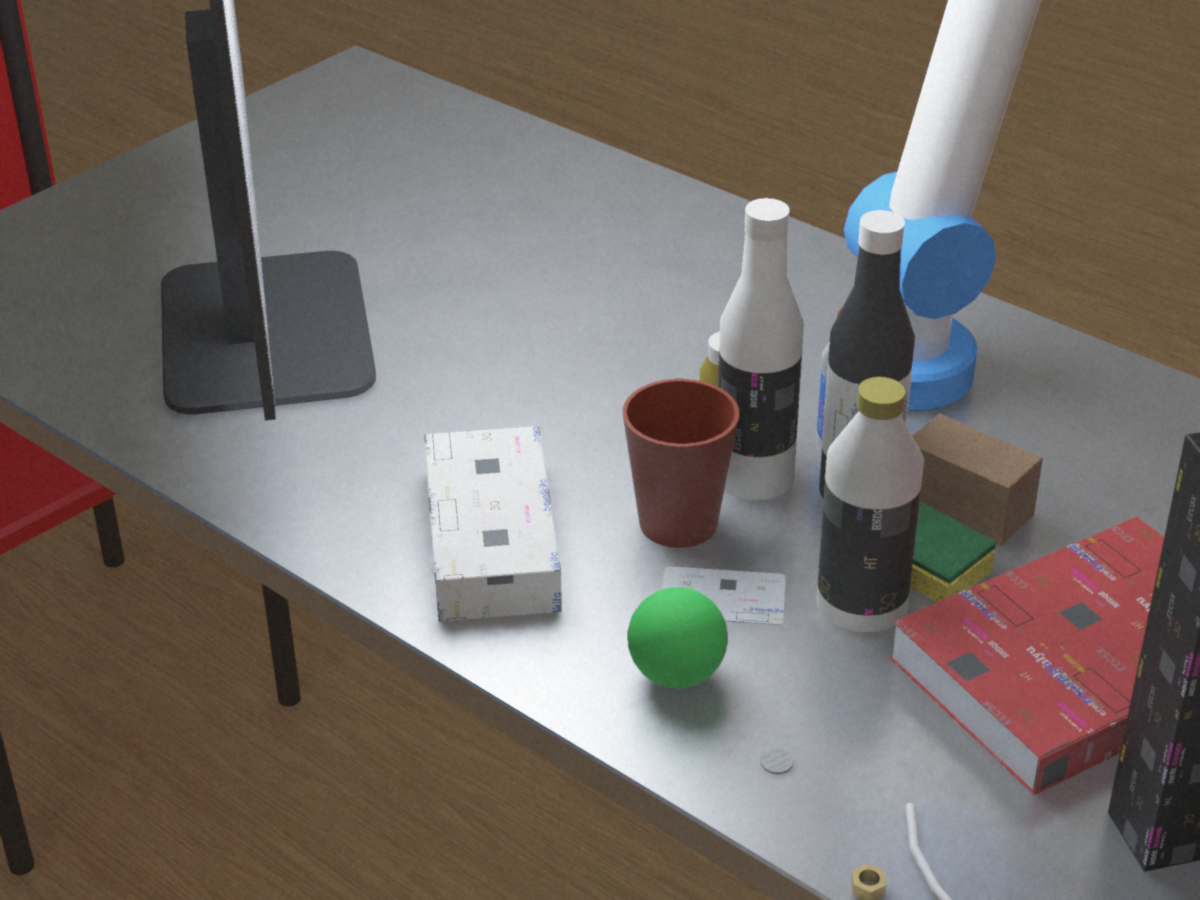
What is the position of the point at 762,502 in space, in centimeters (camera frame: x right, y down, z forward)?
(12.1, 3.9, 149.6)

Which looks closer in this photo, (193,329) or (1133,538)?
(1133,538)

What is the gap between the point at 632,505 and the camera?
1.494 meters

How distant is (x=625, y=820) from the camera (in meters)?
2.313

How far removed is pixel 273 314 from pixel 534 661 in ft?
1.574

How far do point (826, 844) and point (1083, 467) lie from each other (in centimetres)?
44.3

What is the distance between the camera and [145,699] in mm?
2481

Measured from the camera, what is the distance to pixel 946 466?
57.07 inches

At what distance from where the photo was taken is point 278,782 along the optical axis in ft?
7.762

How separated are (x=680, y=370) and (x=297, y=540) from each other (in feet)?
1.177

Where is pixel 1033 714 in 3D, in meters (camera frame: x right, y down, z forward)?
(0.273, 0.167, 1.267)

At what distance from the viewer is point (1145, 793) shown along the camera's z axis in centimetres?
118.5

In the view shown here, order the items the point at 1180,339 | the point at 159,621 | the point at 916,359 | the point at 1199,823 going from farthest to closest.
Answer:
1. the point at 1180,339
2. the point at 159,621
3. the point at 916,359
4. the point at 1199,823

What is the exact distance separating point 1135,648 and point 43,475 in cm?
121.4

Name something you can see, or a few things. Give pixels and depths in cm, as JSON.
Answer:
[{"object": "cup", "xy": [679, 472], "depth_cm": 140.1}, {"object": "monitor", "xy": [295, 284], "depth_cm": 172.9}]

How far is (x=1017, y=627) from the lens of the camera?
52.47 inches

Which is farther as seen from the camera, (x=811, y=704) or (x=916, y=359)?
(x=916, y=359)

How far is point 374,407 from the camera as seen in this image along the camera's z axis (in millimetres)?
1598
